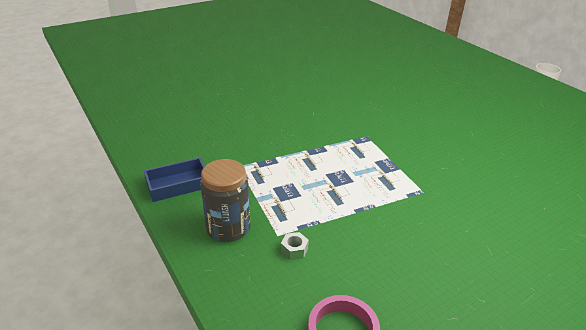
<question>Any idea how far the jar at (225, 200) is from the nut at (293, 251)?</question>
<answer>About 13.3 cm, straight-line.</answer>
<question>quick q: the point at (107, 83) farther from cam than the jar at (225, 200)?</question>
<answer>Yes</answer>
<question>please estimate depth for the nut at (293, 251)</question>
<answer>Its depth is about 72.8 cm.</answer>
<question>If I'm looking through this camera, how far away is the tray at (174, 179)?</question>
<answer>About 89.4 cm from the camera.</answer>
<question>Where along the depth axis is the point at (430, 166), counting from the camera?</question>
<answer>It's about 94.7 cm away.</answer>
<question>i need the depth for the point at (261, 177)</question>
<answer>Roughly 90.6 cm from the viewpoint.</answer>
<question>Give the depth of the point at (6, 146) relative to the camera.</question>
<answer>Around 222.9 cm.</answer>
